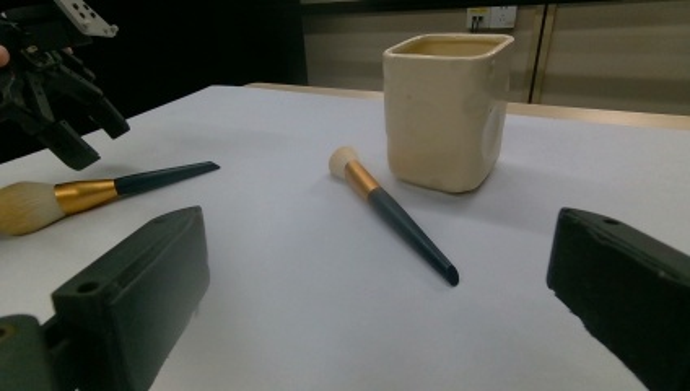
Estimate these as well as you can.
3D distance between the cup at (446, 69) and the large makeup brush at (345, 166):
11.9cm
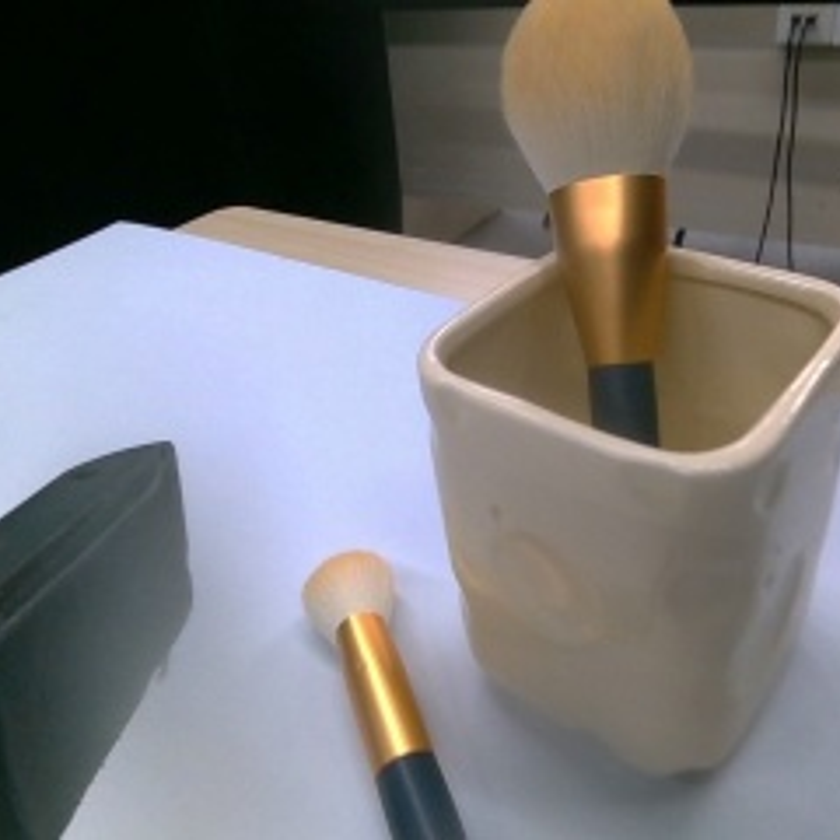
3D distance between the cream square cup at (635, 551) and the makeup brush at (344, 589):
11.2cm
